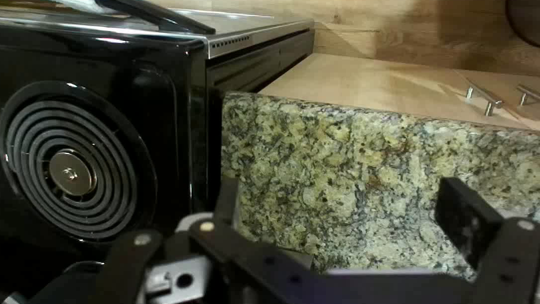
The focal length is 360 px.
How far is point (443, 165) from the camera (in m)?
0.406
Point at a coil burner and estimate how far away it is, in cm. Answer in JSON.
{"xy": [72, 171], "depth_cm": 44.6}
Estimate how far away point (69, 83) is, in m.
0.406
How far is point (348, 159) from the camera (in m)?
0.430
